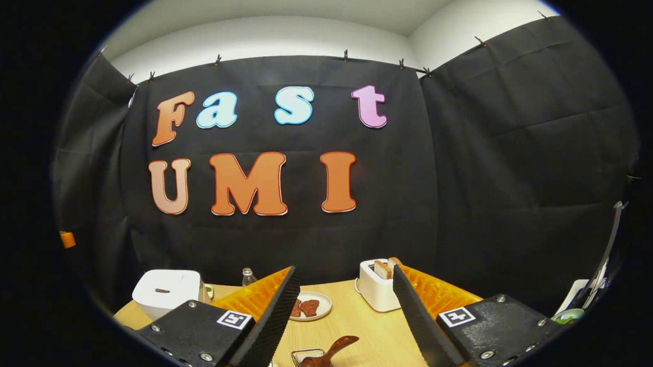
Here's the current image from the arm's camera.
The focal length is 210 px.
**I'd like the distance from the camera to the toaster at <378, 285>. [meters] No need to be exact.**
0.53m

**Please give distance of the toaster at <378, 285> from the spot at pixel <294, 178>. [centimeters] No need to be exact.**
61cm

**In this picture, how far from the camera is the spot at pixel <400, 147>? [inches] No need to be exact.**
39in

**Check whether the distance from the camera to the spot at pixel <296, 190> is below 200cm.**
Yes

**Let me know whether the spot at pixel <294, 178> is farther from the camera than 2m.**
No

